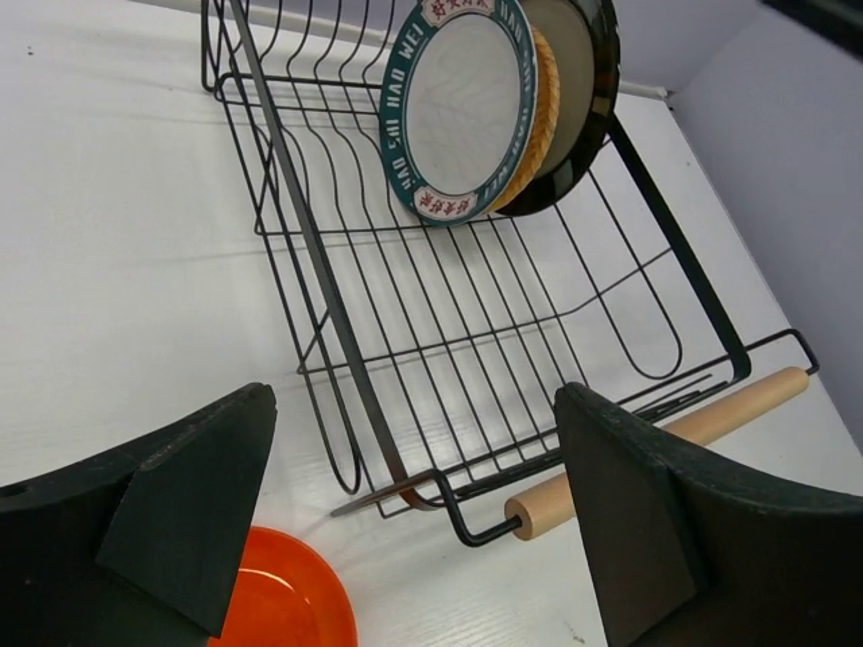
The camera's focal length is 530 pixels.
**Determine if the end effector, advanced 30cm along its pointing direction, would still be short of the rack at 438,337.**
No

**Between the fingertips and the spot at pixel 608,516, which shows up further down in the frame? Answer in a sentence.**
The spot at pixel 608,516 is further down in the frame.

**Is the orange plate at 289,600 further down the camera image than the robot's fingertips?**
Yes.

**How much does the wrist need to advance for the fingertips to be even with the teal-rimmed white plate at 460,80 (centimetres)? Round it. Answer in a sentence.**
The along-axis distance from the fingertips to the teal-rimmed white plate at 460,80 works out to 37cm.

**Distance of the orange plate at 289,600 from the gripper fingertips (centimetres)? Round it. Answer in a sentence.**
From the end effector fingertips to the orange plate at 289,600 it is 25cm.

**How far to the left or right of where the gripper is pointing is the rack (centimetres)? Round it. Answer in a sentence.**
With respect to the gripper tips, the lateral displacement of the rack is 1cm to the right.

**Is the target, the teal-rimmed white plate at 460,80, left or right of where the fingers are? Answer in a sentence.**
Aligning the TCP with the teal-rimmed white plate at 460,80 requires a shift to the right.

